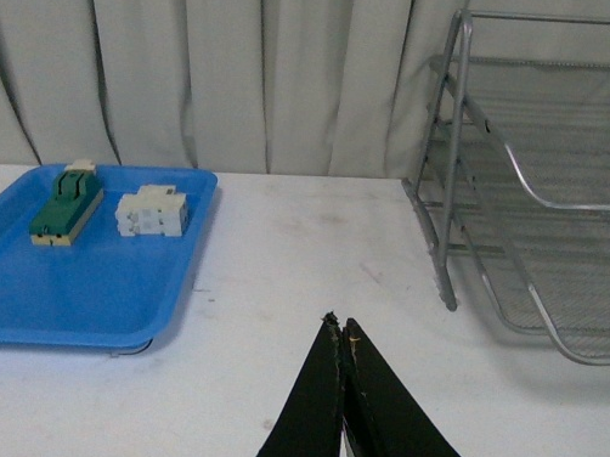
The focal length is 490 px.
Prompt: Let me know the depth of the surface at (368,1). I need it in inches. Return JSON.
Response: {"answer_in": 22.4}

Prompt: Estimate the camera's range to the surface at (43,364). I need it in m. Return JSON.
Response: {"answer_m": 0.410}

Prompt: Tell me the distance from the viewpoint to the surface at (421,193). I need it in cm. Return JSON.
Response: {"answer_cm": 69.3}

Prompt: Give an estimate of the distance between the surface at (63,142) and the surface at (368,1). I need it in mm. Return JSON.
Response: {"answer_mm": 467}

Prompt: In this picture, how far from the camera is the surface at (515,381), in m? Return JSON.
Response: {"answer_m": 0.425}

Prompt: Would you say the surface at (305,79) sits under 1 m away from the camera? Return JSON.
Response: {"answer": true}

